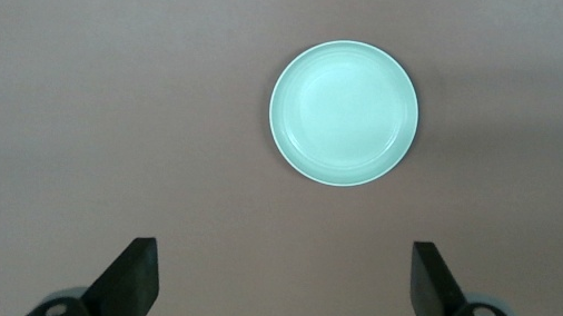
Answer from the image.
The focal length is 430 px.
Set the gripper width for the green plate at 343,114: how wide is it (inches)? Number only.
7.9
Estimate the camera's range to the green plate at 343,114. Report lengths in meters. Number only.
0.602
